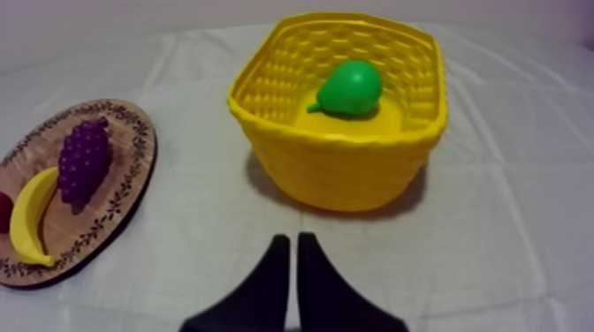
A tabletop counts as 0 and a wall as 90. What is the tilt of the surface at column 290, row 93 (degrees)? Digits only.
75
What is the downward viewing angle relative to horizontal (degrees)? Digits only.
48
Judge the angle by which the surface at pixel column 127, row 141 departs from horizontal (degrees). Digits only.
9
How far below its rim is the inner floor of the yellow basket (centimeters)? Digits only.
10
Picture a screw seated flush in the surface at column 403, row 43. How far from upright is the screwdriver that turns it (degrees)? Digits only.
84
